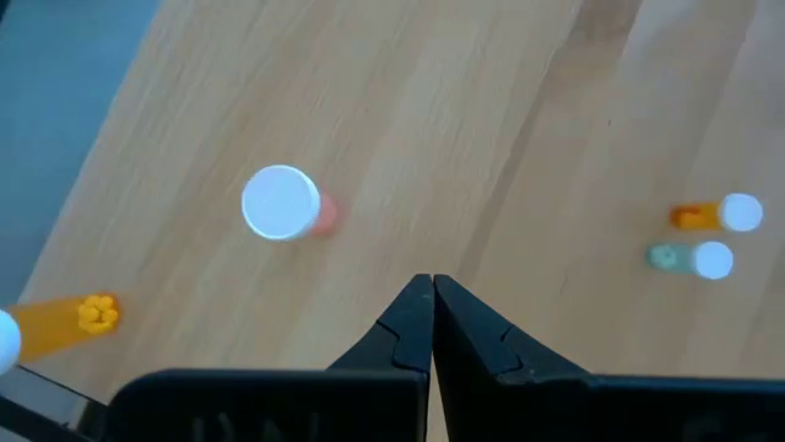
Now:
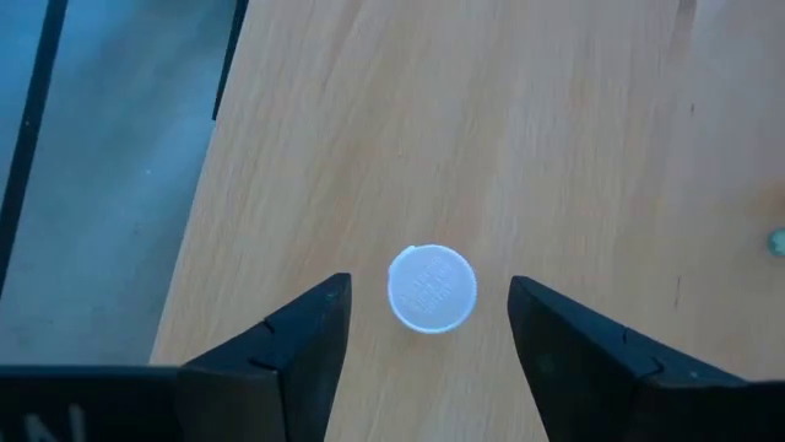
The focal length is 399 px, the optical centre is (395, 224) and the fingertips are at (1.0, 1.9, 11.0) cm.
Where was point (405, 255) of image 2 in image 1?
[262, 173]
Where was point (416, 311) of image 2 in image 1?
[261, 219]
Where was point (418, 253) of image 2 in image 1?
[271, 171]
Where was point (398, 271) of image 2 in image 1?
[253, 185]
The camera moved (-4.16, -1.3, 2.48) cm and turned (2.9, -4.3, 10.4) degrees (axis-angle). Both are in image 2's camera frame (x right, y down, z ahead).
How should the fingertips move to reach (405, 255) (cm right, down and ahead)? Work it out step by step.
Match in image 1: (262, 173)
Lens distortion: small
Without the rotation = (262, 173) rotated by (-2.9, 4.3, -10.4) degrees = (290, 216)
Shift in x = 290 - 405 = -115 px
Pixels from centre = 290 - 395 = -105 px
Depth = (focal length * move right - pixels from centre * move ahead) / shift = (399 * (-4.16) - (-105) * 2.48) / (-115) = (-1659.84 - (-260.4)) / (-115) = -1399.44 / (-115) = 12.2 cm
Right of the camera = (x - centre x) * depth / focal length = (405 - 395) * 12.2 / 399 = 0.3 cm
Down from the camera = (y - centre y) * depth / focal length = (255 - 224) * 12.2 / 399 = 0.9 cm
Offset = (right, down, depth) - fingertips = (0.3, 0.9, 12.2) - (1.0, 1.9, 11.0) = (-0.7, -1.0, 1.2) cm
Would the fingertips close on that exact spot? maybe
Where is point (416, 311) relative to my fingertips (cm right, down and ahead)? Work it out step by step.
Match in image 1: (261, 219)
Lens distortion: small
Without the rotation = (261, 219) rotated by (-2.9, 4.3, -10.4) degrees = (296, 260)
Shift in x = 296 - 416 = -120 px
Pixels from centre = 296 - 395 = -99 px
Depth = (focal length * move right - pixels from centre * move ahead) / shift = (399 * (-4.16) - (-99) * 2.48) / (-120) = (-1659.84 - (-245.52)) / (-120) = -1414.32 / (-120) = 11.8 cm
Right of the camera = (x - centre x) * depth / focal length = (416 - 395) * 11.8 / 399 = 0.6 cm
Down from the camera = (y - centre y) * depth / focal length = (311 - 224) * 11.8 / 399 = 2.6 cm
Offset = (right, down, depth) - fingertips = (0.6, 2.6, 11.8) - (1.0, 1.9, 11.0) = (-0.4, 0.7, 0.8) cm
Would the fingertips close on that exact spot? maybe
